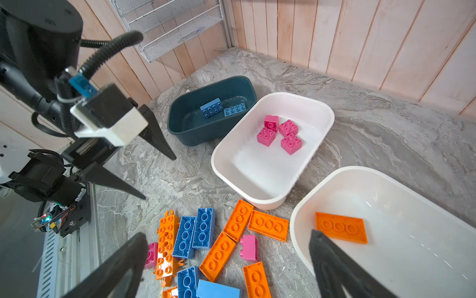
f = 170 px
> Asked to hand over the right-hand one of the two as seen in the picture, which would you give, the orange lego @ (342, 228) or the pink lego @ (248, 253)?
The orange lego.
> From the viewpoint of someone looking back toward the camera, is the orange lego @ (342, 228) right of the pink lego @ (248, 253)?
No.
